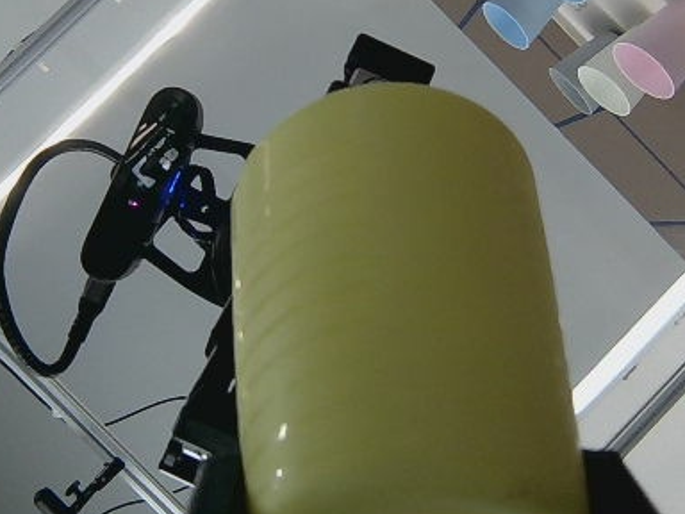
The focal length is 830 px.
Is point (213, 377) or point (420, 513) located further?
point (213, 377)

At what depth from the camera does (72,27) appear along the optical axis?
53.49 inches

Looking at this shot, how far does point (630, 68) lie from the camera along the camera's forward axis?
2.739 feet

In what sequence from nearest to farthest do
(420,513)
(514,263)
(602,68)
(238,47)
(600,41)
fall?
(420,513), (514,263), (602,68), (600,41), (238,47)

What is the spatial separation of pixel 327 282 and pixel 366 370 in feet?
0.059

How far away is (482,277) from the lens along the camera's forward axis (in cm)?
14.4

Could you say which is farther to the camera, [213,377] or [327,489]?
[213,377]

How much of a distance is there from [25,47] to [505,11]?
81.5 cm

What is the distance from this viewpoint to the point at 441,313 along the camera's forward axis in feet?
0.455

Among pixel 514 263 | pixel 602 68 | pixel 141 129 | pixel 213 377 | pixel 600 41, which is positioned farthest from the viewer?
pixel 600 41

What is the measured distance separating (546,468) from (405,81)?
0.506 feet

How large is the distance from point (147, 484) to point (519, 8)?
1.026 meters

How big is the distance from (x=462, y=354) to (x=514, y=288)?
19 millimetres

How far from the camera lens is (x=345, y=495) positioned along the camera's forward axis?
12.8 cm

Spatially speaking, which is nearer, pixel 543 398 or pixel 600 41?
pixel 543 398

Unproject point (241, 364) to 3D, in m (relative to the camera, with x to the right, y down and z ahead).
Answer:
(-0.019, 0.020, 0.159)

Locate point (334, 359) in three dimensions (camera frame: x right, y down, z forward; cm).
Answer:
(-0.1, 1.7, 13.8)

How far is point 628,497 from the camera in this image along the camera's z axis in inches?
5.34

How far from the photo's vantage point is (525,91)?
1.405m

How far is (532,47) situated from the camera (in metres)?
1.226

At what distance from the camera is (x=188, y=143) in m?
0.355

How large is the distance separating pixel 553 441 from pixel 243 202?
0.077m

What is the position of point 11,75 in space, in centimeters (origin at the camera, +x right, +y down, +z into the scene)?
(-55.2, -30.2, 137.1)
